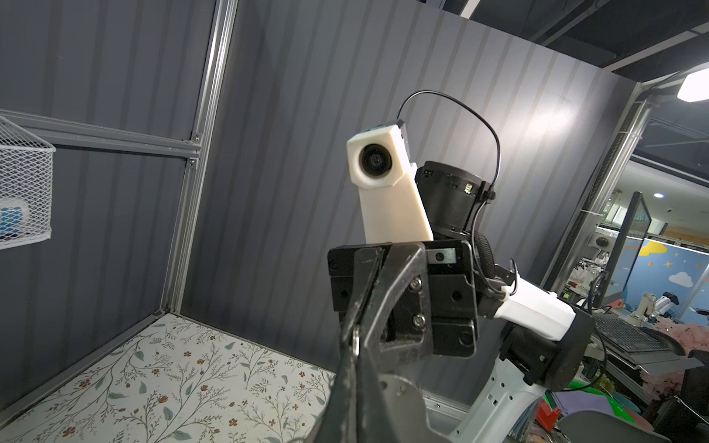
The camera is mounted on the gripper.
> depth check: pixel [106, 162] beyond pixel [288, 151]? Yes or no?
no
